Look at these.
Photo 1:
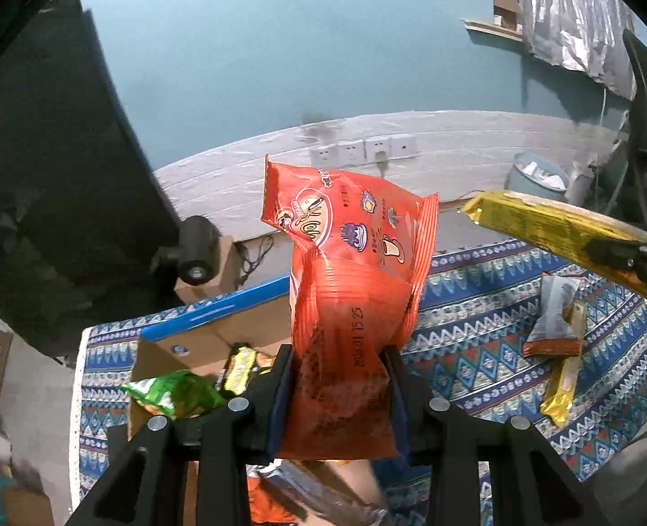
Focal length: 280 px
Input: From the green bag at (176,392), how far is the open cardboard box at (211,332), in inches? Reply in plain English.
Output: The straight-line distance between the green bag at (176,392) and the open cardboard box at (211,332) is 3.8 inches.
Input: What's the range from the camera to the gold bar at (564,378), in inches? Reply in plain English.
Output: From the lens, the gold bar at (564,378) is about 8.9 inches away.
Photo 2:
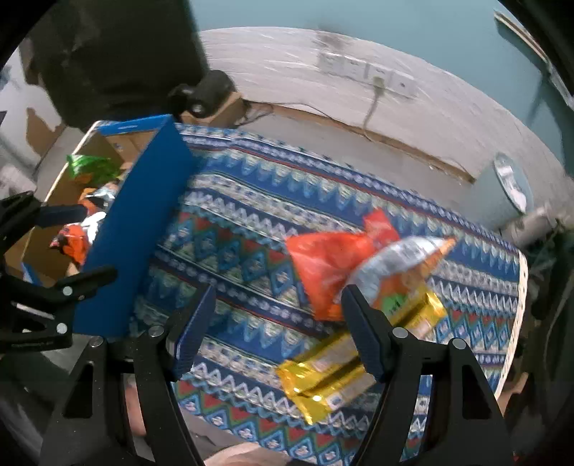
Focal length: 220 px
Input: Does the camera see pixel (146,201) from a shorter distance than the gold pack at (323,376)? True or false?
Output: False
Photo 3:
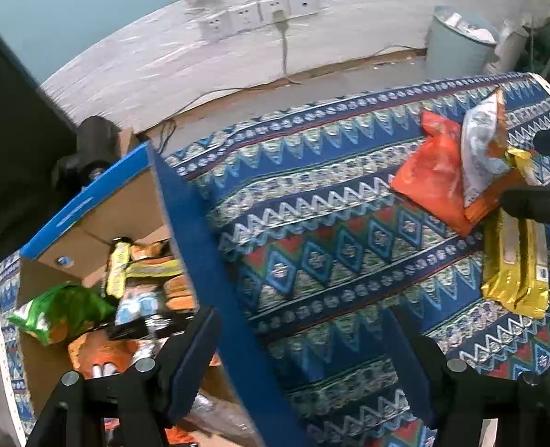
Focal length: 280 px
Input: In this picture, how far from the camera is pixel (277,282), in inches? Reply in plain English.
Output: The depth of pixel (277,282) is 9.7 inches.
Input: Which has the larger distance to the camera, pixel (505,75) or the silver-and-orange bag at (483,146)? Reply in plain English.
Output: Of the two, pixel (505,75) and the silver-and-orange bag at (483,146), the farther is pixel (505,75).
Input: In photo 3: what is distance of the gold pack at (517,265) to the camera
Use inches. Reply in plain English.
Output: The gold pack at (517,265) sits 7.9 inches from the camera.
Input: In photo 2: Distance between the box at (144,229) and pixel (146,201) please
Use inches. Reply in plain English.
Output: In the real scene, the box at (144,229) and pixel (146,201) are separated by 1.5 inches, point to point.
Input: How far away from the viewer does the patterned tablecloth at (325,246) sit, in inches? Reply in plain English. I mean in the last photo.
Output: The camera sees the patterned tablecloth at (325,246) at a depth of 10.3 inches.
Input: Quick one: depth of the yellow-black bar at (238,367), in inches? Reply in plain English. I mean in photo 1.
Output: The camera depth at the yellow-black bar at (238,367) is 12.4 inches.
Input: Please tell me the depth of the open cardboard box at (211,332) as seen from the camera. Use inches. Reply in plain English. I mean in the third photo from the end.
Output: The open cardboard box at (211,332) appears at a camera distance of 12.5 inches.
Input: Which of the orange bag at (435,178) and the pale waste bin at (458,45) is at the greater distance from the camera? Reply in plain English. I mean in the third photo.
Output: Depth comparison of the orange bag at (435,178) and the pale waste bin at (458,45): the farther is the pale waste bin.
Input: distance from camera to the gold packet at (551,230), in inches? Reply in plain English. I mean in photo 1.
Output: The z-distance from the camera to the gold packet at (551,230) is 6.2 inches.
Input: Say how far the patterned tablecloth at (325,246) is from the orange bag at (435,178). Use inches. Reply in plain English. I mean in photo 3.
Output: The estimated distance from the orange bag at (435,178) to the patterned tablecloth at (325,246) is 5.3 inches.
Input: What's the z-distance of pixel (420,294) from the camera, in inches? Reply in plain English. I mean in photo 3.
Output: From the look of it, pixel (420,294) is 9.4 inches from the camera.
